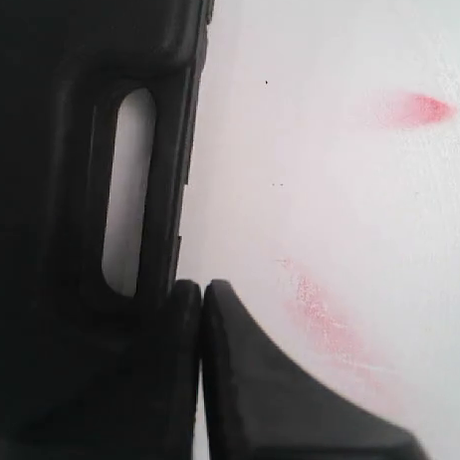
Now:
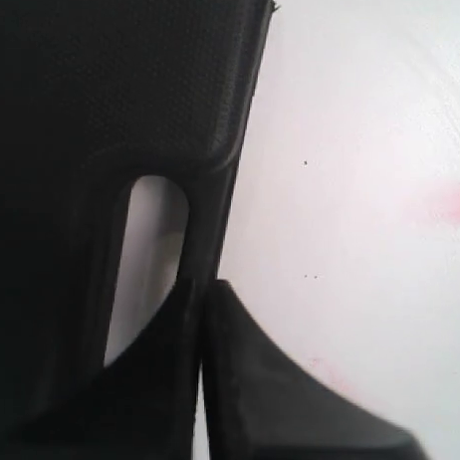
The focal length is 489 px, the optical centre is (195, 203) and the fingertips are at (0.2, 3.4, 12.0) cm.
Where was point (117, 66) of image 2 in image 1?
out of view
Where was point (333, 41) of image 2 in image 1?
out of view
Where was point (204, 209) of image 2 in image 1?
[166, 104]
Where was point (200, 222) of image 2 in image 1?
[163, 116]
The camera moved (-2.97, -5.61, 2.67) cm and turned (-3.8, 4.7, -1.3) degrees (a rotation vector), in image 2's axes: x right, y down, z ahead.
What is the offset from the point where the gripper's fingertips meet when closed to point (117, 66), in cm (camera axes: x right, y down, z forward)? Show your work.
Match in image 1: out of view, so can't triangulate
Estimated depth ≈ 14.7 cm
Right of the camera = (x − centre x) × depth / focal length = (117 − 195) × 14.7 / 489 = -2.3 cm
Down from the camera = (y − centre y) × depth / focal length = (66 − 203) × 14.7 / 489 = -4.1 cm
Offset = (right, down, depth) − fingertips = (-2.3, -4.1, 14.7) − (0.2, 3.4, 12.0) = (-2.5, -7.5, 2.7) cm
Between the fingers? no
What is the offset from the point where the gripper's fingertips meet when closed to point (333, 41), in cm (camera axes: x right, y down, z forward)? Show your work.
Match in image 1: out of view, so can't triangulate
Estimated depth ≈ 19.3 cm
Right of the camera = (x − centre x) × depth / focal length = (333 − 195) × 19.3 / 489 = 5.4 cm
Down from the camera = (y − centre y) × depth / focal length = (41 − 203) × 19.3 / 489 = -6.4 cm
Offset = (right, down, depth) − fingertips = (5.4, -6.4, 19.3) − (0.2, 3.4, 12.0) = (5.2, -9.8, 7.3) cm
Between the fingers? no
